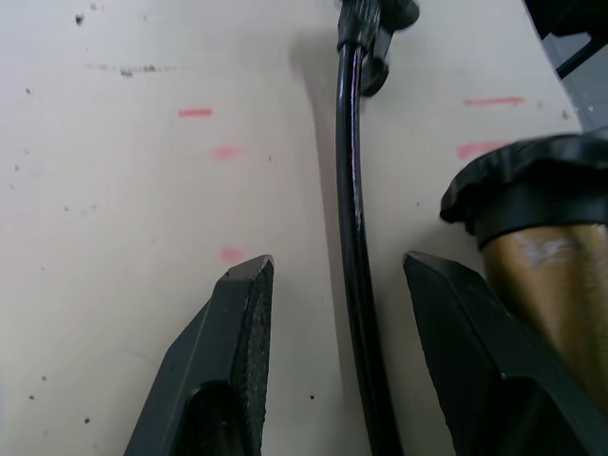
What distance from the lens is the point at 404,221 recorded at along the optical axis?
0.389 ft

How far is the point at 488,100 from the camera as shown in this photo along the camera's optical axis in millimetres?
146

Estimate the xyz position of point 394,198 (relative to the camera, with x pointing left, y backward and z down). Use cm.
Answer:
(-2.9, -12.2, -0.8)

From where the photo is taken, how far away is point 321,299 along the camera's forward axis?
0.106 metres

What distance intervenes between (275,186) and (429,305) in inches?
2.38

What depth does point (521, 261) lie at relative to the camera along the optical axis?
83mm

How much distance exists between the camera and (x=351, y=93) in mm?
116

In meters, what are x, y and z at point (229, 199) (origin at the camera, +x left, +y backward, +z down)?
(0.024, -0.119, -0.008)

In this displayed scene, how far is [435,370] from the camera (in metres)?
0.080

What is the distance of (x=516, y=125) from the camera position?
0.467ft

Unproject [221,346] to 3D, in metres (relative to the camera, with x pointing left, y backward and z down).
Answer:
(0.014, -0.063, 0.020)

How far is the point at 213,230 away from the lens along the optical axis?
115 millimetres

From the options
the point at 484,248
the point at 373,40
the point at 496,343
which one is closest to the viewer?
the point at 496,343

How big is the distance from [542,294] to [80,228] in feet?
0.410

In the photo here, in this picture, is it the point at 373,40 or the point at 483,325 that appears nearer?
the point at 483,325

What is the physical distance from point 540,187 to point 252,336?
0.231 feet

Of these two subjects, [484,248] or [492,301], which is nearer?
[492,301]

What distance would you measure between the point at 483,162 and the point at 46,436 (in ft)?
0.412

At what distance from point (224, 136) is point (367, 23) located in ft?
0.194

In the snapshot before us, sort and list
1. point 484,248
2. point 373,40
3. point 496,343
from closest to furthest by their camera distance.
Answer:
point 496,343, point 484,248, point 373,40

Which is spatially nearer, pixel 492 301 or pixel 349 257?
pixel 492 301

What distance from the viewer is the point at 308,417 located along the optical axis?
9.3 centimetres

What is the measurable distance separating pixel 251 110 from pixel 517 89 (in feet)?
0.349
